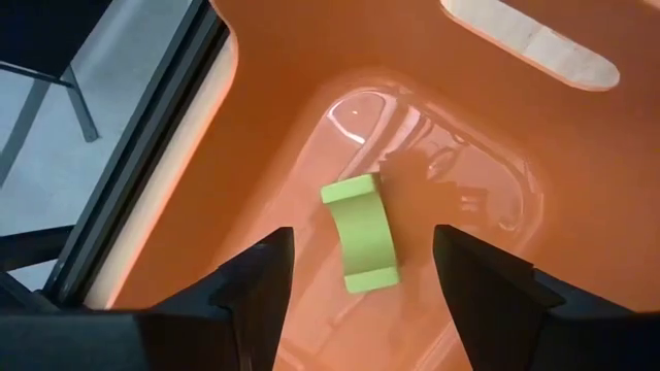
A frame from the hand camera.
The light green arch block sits 77 mm from the gripper's fingertips.
